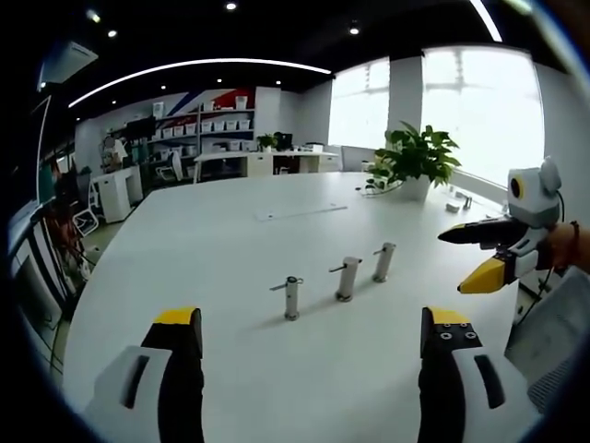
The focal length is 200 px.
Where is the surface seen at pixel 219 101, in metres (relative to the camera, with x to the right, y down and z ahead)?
(-2.437, -3.446, 4.248)

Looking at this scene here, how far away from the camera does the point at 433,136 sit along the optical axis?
65.6 cm

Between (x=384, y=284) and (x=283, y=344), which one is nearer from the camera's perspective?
(x=283, y=344)

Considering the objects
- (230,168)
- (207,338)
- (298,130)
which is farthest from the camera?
(298,130)

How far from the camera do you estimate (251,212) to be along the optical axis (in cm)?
54.8

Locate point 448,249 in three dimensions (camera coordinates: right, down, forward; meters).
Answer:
(0.359, 0.063, 0.399)

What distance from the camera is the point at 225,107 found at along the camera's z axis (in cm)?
432.5

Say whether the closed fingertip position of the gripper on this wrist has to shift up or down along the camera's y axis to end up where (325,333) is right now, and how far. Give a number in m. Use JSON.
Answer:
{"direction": "down", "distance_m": 0.072}

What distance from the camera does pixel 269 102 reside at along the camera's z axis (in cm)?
471.7

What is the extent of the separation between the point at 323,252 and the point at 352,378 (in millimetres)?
251

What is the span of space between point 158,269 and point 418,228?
0.648m

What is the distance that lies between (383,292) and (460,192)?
1254 millimetres

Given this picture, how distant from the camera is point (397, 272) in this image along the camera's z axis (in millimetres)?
322

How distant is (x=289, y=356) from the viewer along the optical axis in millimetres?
176

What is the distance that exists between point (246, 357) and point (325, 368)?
0.086m

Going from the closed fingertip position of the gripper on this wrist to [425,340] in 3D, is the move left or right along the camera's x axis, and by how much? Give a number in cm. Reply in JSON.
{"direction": "right", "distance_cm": 5.2}

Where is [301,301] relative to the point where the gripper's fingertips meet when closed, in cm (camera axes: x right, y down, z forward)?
(-1.1, 4.8, 14.2)

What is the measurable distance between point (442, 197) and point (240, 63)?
506.3cm

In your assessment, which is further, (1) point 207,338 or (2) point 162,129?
(2) point 162,129

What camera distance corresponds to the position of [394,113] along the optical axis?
241.2 centimetres

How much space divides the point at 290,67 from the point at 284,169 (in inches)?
113.02

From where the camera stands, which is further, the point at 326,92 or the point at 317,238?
the point at 326,92

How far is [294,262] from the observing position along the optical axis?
342mm

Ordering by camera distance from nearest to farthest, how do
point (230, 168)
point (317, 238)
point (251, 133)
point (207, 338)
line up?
point (207, 338), point (317, 238), point (230, 168), point (251, 133)

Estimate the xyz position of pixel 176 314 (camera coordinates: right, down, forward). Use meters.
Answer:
(-0.072, 0.049, 0.081)

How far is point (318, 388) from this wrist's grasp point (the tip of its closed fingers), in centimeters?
10.6

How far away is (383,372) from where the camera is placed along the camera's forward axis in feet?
0.505
